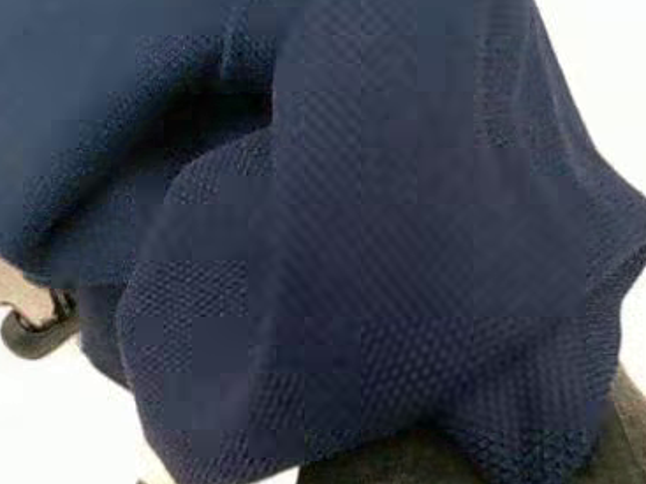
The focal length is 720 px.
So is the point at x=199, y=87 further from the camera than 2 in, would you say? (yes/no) yes
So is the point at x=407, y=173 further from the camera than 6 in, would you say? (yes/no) no
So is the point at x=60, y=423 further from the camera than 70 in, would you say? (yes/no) no
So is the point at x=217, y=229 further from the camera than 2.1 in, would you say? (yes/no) yes
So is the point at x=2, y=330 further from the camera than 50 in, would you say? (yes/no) no
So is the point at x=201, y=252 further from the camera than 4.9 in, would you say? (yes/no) no
